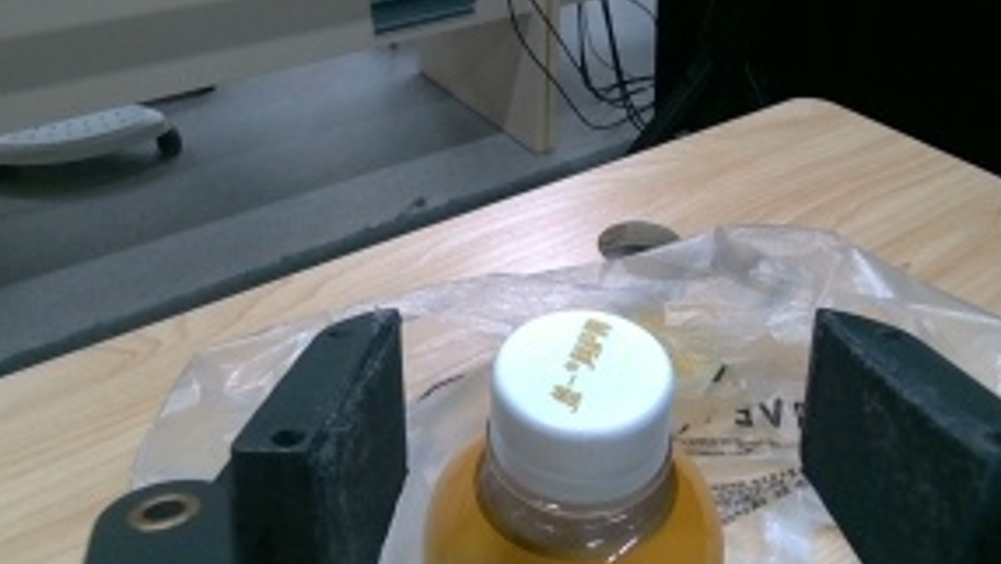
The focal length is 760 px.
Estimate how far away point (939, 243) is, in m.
0.443
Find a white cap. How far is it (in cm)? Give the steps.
Location: (582, 373)
Edges: (581, 313), (581, 502)
Size in pixels = 502 - 313 = 189 px
Actual size ≈ 3.1 cm
Distance = focal length · actual size / size in pixels = 760 · 3.1 / 189 = 12.5 cm
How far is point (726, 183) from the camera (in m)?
0.491
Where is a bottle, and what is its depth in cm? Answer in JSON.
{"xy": [572, 523], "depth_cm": 12.3}
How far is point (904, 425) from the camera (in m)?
0.081
